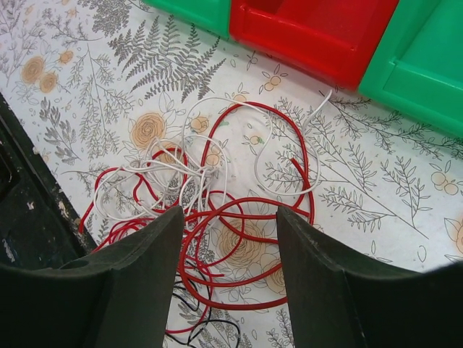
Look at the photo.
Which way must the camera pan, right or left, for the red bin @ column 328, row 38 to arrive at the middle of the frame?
right
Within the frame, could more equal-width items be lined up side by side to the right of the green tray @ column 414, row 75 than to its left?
no
